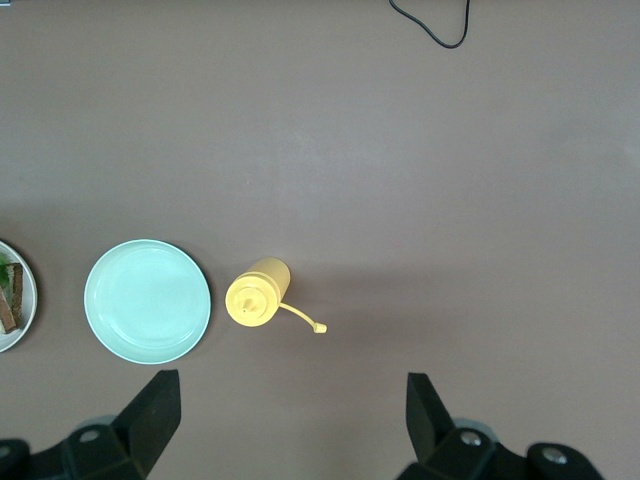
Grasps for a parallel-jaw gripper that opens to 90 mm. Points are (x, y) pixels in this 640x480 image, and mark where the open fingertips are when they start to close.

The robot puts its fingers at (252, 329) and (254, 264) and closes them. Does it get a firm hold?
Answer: Yes

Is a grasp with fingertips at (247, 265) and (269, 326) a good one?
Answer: Yes

